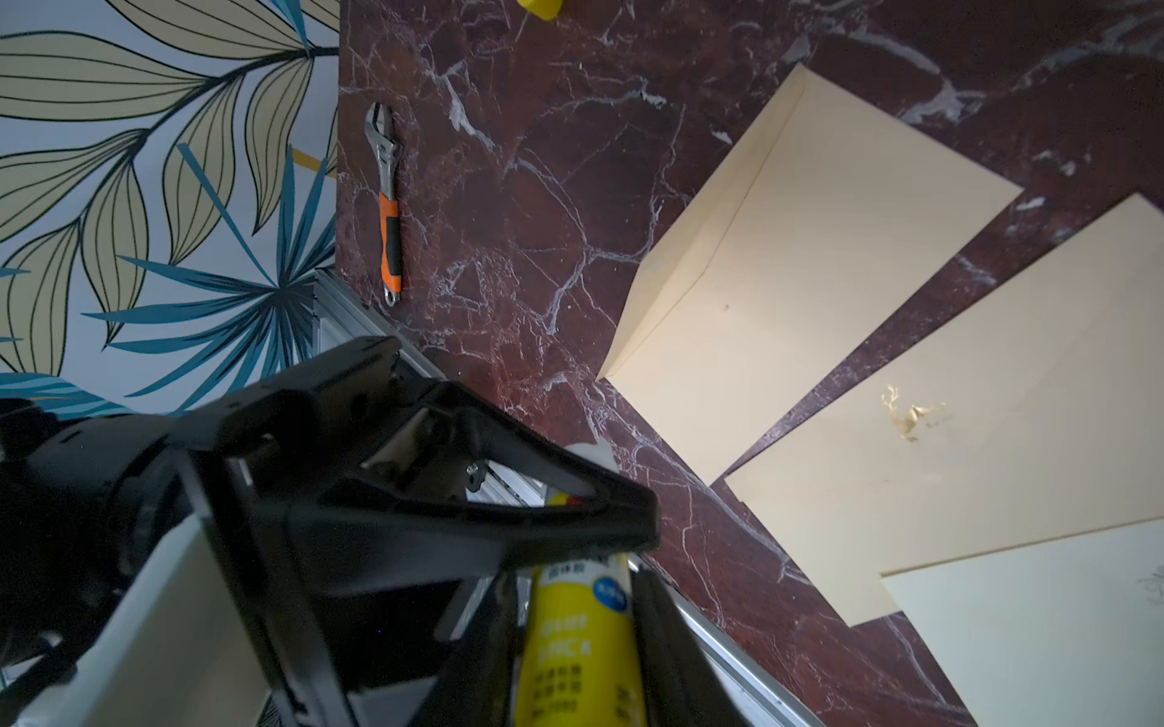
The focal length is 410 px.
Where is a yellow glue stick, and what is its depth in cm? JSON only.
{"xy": [579, 683], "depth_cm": 6.9}
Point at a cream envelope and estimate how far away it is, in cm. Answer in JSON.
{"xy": [838, 205], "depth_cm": 21.8}
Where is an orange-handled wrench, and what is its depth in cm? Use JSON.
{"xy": [377, 122], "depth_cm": 43.0}
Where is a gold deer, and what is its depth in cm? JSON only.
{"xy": [915, 412], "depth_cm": 21.6}
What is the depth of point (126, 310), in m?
0.478
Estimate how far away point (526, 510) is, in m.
0.098
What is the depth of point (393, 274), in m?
0.473
